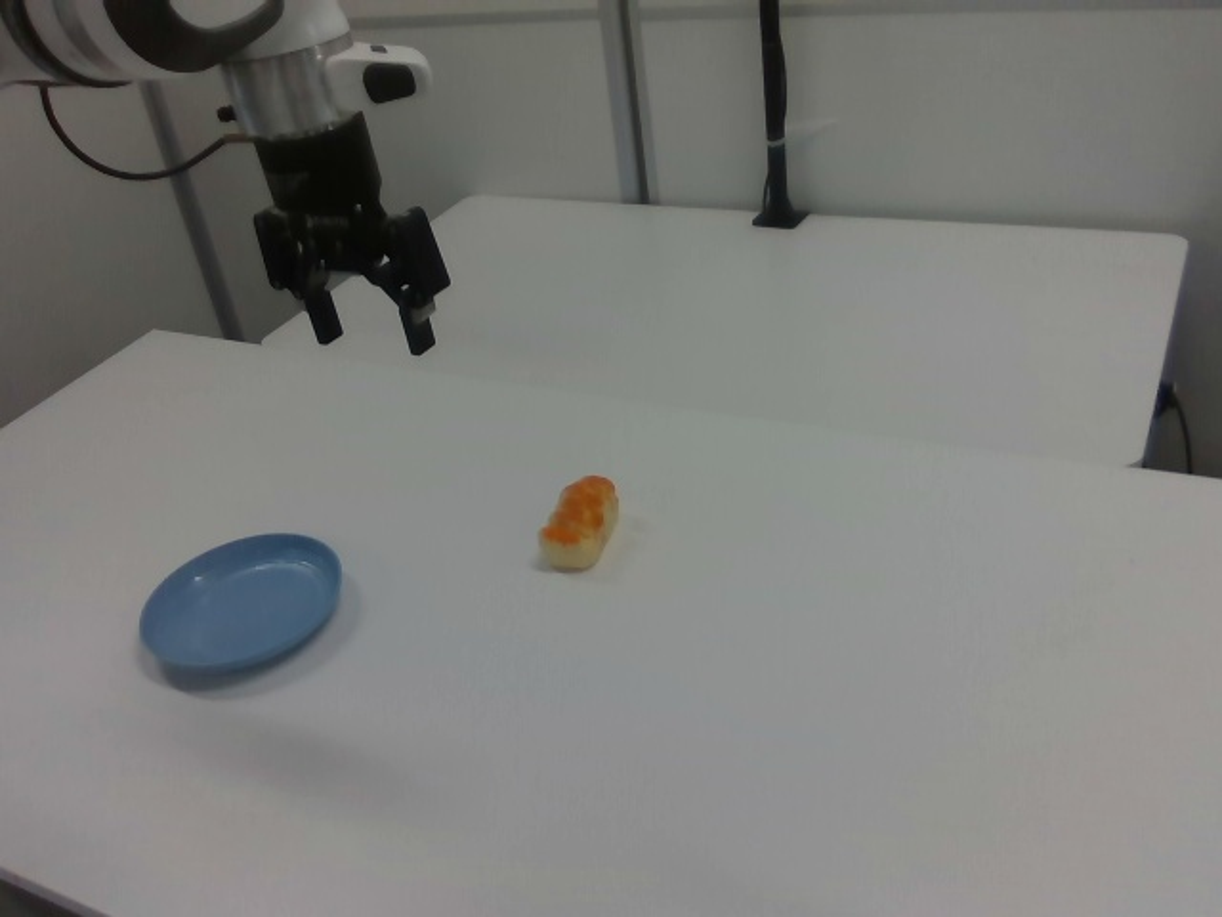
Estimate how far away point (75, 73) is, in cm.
68.4
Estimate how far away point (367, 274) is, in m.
0.80
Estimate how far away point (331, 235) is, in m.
0.81
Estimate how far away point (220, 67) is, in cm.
73.5
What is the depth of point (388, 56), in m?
0.74
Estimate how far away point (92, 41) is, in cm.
64.1
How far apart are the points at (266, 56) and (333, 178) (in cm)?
8.5
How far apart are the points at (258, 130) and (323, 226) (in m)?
0.08
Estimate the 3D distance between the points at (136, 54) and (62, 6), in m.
0.05
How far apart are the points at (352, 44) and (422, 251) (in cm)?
13.9
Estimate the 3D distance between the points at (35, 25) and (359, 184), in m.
0.21
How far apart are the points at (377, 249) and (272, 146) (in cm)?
9.5
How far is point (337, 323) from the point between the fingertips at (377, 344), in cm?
4.5
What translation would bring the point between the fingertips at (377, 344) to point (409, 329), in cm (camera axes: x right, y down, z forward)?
3.2, -0.7, -4.3
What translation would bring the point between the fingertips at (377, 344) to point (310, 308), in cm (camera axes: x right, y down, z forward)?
-5.0, -2.7, 0.0
